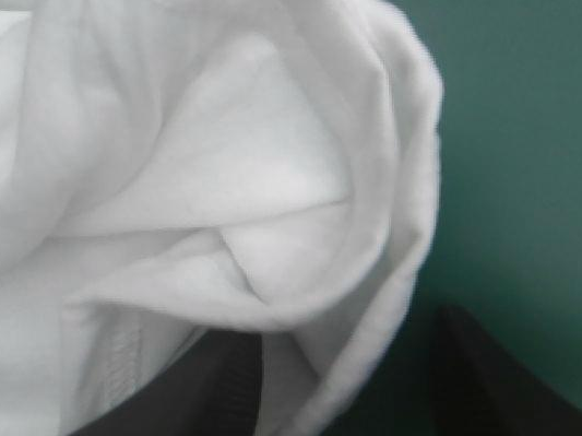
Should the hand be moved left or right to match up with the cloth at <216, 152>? Left
